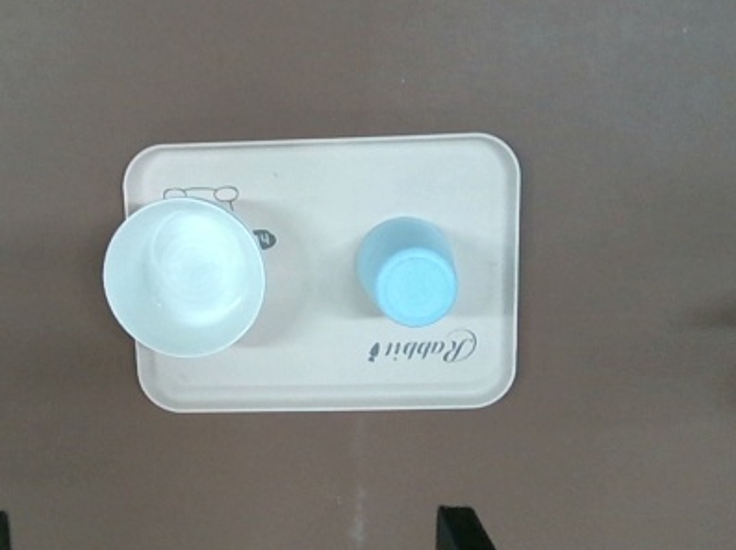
how far to strafe and how far to raise or lower to aim at the light blue cup
(Unit: centimeters)
9.3 to the right, 3.3 up

how far to strafe and how far to raise or lower to aim at the white bowl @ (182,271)
(Unit: centimeters)
6.1 to the left, 1.1 up

fingertips to the white bowl, forward component along the gripper's pointing direction only in centimeters? Just the number.
40.0

